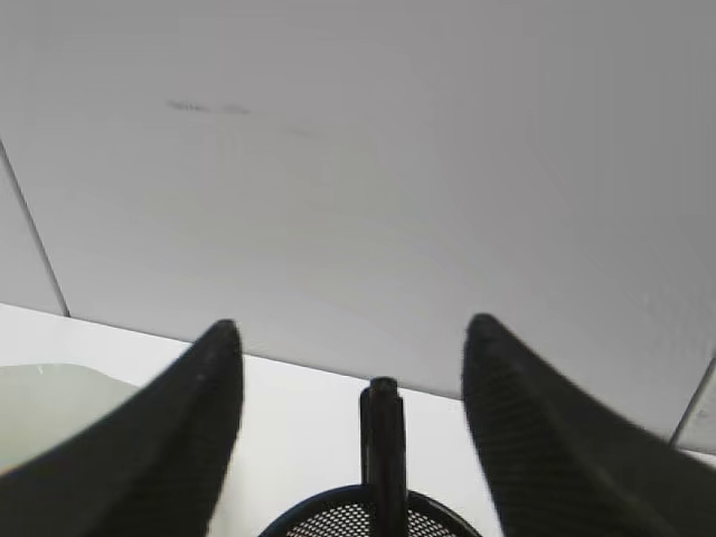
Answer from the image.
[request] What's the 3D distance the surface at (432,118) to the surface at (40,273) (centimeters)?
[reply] around 31.6 centimeters
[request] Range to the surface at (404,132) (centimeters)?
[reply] around 27.4 centimeters
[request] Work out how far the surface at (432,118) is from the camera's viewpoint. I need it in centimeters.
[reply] around 26.6 centimeters
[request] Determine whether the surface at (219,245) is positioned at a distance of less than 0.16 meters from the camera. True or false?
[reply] false
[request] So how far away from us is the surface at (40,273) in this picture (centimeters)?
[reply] around 40.8 centimeters
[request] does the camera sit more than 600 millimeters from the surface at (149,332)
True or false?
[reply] false
